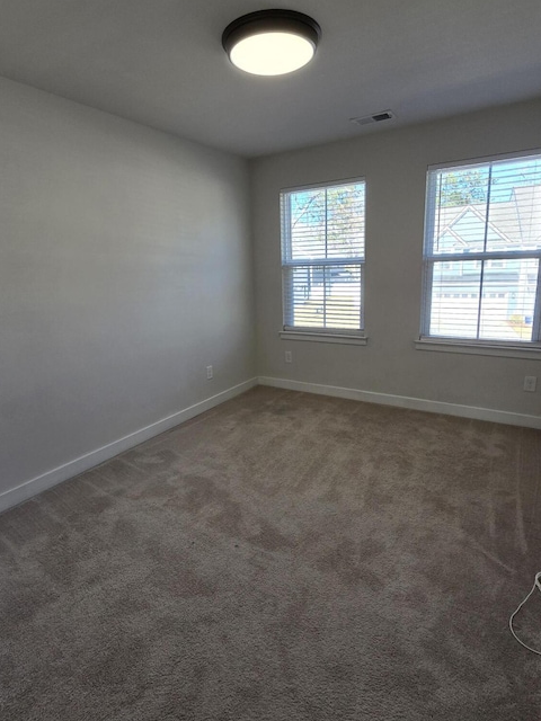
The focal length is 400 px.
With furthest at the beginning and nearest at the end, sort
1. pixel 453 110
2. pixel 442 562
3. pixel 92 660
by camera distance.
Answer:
pixel 453 110, pixel 442 562, pixel 92 660

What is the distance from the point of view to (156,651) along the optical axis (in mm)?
1520

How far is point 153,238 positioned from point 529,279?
3026 millimetres

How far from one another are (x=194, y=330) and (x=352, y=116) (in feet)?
7.28

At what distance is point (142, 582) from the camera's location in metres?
1.84

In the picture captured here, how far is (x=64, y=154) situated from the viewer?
251cm

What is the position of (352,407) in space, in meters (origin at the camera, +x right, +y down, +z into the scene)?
(0.80, 0.45, 3.93)

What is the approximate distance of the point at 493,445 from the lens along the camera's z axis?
3056 millimetres

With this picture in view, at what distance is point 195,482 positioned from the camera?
2.66 m

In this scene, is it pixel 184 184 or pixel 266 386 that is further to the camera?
pixel 266 386

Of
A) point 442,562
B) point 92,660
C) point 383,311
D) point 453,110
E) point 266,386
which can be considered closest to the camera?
point 92,660

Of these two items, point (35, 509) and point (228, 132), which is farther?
point (228, 132)

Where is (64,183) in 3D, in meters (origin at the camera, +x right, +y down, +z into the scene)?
(-1.35, -1.17, 2.53)

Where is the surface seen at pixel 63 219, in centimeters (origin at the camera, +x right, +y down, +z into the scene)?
(-137, -94, 255)

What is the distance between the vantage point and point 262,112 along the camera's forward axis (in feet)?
9.35

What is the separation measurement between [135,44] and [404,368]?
10.5ft

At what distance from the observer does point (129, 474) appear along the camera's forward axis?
2787mm

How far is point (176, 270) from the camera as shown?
344 centimetres

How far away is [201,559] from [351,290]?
282 cm

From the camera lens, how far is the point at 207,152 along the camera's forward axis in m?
3.62

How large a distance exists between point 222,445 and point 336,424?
3.39 ft

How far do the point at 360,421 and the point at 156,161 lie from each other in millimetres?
2798

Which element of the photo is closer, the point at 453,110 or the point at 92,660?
the point at 92,660
